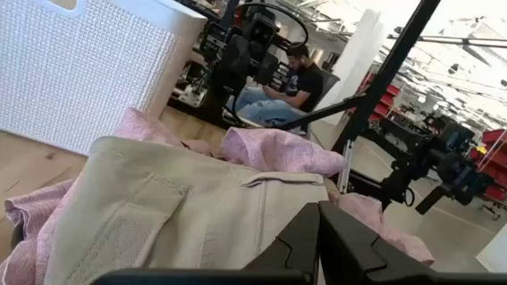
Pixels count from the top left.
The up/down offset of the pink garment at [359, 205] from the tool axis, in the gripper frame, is 13.7 cm down.
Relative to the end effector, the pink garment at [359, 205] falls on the right.
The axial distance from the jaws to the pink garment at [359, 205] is 26.4 cm.
